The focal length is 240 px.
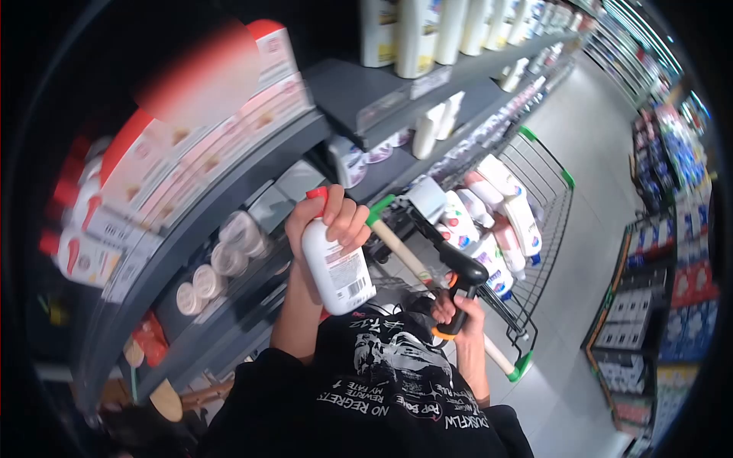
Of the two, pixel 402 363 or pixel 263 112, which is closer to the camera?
pixel 263 112

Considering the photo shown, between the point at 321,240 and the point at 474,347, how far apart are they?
1.085 feet

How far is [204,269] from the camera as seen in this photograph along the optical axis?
1.238ft

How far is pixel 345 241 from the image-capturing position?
25.8 cm

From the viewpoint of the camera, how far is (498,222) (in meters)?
0.74

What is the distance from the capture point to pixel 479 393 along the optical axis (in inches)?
12.82

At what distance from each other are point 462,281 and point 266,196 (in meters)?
0.37

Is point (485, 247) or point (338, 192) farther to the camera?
point (485, 247)

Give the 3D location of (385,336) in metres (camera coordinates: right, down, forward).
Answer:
(0.031, 0.185, 0.389)

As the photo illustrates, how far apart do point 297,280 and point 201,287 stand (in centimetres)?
24.8

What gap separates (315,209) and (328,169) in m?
0.49

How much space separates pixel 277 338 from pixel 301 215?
0.21m

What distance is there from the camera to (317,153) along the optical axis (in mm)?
683

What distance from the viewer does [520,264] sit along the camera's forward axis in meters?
0.67

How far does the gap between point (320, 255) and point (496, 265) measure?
61.1cm

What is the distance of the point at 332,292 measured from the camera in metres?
0.26

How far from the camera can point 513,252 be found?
66.8 centimetres

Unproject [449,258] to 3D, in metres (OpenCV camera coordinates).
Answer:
(0.134, 0.043, 0.365)

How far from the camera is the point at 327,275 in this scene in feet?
0.83

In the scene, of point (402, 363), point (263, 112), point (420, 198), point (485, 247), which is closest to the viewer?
point (263, 112)

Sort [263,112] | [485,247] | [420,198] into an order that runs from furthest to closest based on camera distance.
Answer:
[485,247] → [420,198] → [263,112]

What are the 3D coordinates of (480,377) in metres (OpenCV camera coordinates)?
(0.213, 0.273, 0.339)
